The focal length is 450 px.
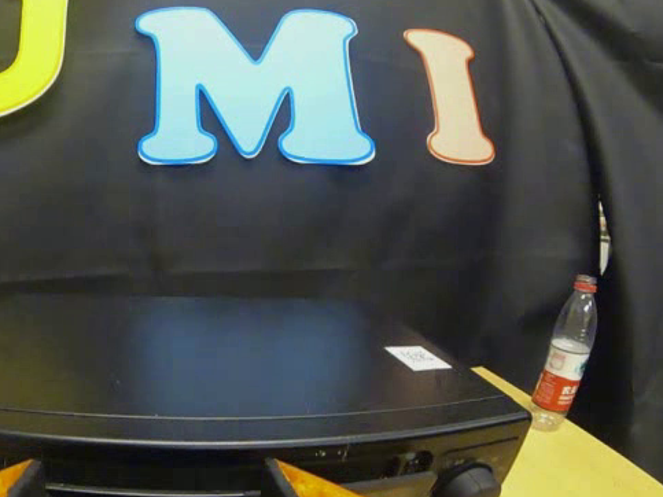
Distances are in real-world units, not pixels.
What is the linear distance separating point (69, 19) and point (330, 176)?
1.563 feet

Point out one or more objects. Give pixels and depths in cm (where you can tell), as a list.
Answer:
- round black knob (464,488): 18.1 cm
- red label (566,353)

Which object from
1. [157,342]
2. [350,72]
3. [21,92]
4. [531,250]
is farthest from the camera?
[531,250]

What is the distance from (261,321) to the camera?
296mm

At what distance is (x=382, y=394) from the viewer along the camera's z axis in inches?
7.97

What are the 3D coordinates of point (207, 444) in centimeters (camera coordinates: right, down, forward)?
(-4.0, 8.0, 14.2)

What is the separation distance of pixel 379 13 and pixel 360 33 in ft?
0.29

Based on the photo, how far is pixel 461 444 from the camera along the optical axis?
0.597 ft

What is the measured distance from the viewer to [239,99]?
61.1cm

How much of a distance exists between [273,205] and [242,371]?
450 millimetres

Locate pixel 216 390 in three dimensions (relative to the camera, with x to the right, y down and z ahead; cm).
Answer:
(-4.9, 7.3, 18.6)

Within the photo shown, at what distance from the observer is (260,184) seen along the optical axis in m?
0.63

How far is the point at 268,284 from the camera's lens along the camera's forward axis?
0.64 meters

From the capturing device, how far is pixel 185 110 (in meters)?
0.58

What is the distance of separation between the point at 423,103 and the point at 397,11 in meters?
0.22

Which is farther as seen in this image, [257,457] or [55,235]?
[55,235]

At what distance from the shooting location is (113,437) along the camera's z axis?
0.13 meters

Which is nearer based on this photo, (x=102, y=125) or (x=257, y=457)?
(x=257, y=457)
